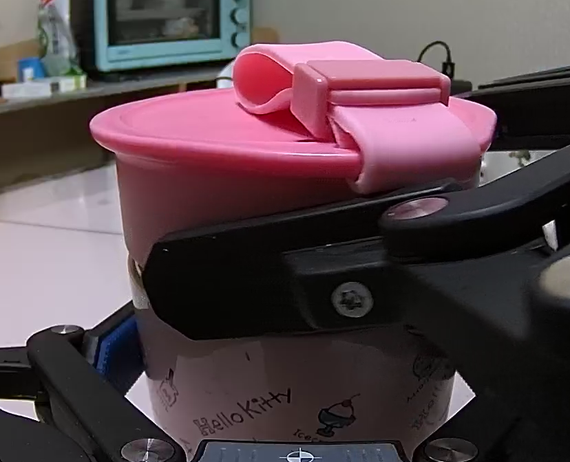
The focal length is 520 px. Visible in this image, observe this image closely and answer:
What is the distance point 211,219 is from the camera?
3.16 inches

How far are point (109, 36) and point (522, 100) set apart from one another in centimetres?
109.1

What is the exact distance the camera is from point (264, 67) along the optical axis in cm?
9.3

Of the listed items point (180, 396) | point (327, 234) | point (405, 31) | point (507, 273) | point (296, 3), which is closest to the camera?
point (507, 273)

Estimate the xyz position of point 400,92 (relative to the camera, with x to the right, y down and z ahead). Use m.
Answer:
(0.019, -0.022, 0.080)

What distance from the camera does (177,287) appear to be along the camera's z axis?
3.28 inches

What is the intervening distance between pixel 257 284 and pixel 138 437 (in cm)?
3.0

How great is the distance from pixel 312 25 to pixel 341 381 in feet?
4.003

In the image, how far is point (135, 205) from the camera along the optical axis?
89 mm

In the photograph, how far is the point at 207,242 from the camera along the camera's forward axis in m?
0.077

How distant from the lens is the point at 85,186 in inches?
21.10

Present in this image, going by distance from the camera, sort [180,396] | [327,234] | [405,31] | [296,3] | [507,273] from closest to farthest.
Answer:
[507,273], [327,234], [180,396], [405,31], [296,3]

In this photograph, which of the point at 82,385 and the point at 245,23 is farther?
the point at 245,23

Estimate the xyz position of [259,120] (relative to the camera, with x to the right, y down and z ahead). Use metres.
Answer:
(-0.004, -0.019, 0.087)

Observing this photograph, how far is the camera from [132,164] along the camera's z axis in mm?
85

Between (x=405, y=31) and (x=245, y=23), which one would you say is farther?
(x=245, y=23)

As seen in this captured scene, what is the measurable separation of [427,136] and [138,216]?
0.167 ft

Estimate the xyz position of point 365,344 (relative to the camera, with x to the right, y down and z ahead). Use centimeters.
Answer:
(1.4, 2.0, 8.8)

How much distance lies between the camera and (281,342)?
3.45 inches

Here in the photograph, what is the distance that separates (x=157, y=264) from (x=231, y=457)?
33 millimetres

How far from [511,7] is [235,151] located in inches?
39.30

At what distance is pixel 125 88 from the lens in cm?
101.9

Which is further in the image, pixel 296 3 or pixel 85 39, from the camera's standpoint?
pixel 296 3
